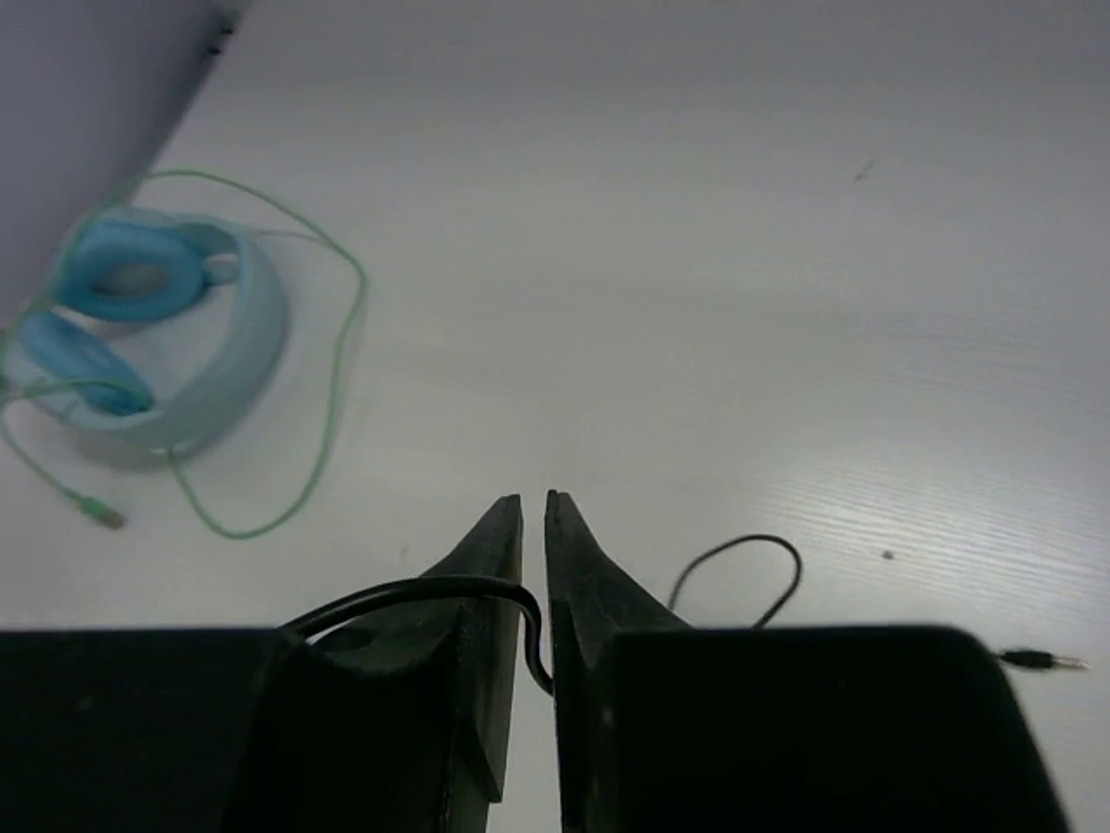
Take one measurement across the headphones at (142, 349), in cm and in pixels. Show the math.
Physical size ≈ 17.5 cm
Opposite edges: (94, 429), (220, 221)
Size in the image = √((220 − 94)² + (429 − 221)²) = 243 px
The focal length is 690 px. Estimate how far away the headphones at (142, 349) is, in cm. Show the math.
Distance from the camera = focal length × physical size ÷ size in the image = 690 × 17.5 ÷ 243 = 49.7 cm
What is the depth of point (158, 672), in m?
0.035
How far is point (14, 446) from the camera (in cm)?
56.3
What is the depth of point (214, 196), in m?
0.617
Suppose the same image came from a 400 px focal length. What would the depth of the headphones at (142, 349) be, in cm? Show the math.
Distance from the camera = focal length × physical size ÷ size in the image = 400 × 17.5 ÷ 243 = 28.8 cm
